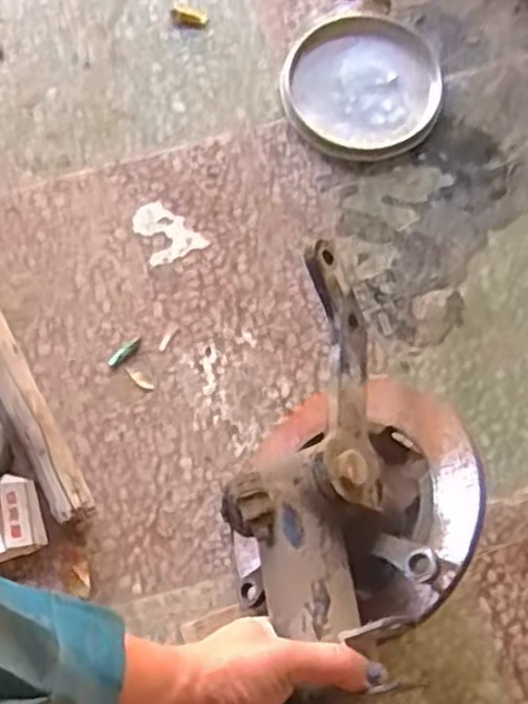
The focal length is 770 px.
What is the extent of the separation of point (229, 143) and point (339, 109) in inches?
4.39

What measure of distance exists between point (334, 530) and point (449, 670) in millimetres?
207

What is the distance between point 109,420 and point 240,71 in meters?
0.374

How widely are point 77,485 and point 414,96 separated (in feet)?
1.636

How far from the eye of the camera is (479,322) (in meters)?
0.761

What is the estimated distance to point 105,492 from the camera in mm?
644

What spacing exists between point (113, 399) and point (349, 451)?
24.6 centimetres

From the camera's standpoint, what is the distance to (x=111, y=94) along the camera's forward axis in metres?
0.805

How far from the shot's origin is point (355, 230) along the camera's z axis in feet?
2.552

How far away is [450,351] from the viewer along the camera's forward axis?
0.745 meters

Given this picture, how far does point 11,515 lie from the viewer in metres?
0.606

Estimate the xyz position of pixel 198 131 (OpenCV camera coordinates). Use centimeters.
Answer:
(-7.0, -20.1, 79.4)

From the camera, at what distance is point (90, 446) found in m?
0.659

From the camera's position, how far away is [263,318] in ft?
2.389

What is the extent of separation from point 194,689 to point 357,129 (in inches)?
22.84

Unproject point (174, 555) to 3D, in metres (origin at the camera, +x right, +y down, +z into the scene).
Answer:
(-0.076, 0.173, 0.632)

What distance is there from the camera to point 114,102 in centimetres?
80.1

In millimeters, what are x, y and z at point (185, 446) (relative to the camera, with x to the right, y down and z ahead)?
(-70, 85, 671)
